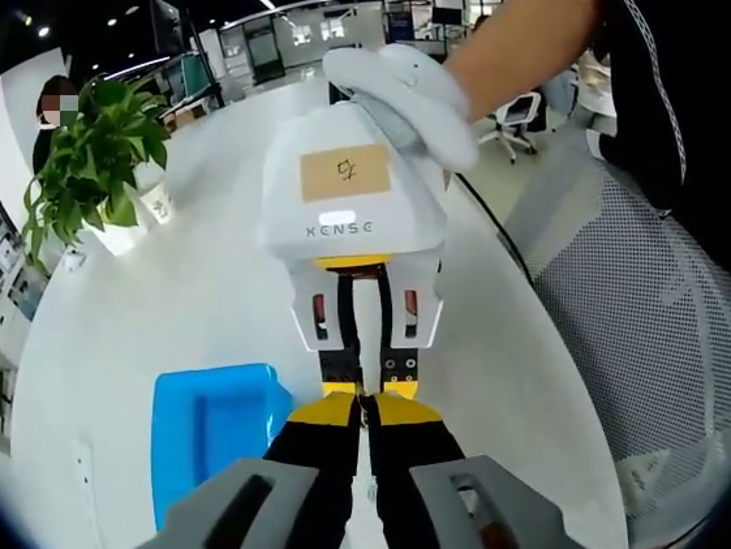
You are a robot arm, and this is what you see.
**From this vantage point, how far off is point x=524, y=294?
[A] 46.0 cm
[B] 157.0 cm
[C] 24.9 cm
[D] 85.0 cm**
C

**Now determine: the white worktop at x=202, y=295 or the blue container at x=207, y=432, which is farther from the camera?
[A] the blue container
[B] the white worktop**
B

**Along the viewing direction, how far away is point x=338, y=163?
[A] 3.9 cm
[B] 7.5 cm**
B

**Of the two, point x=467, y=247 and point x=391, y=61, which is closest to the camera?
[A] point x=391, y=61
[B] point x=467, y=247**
A

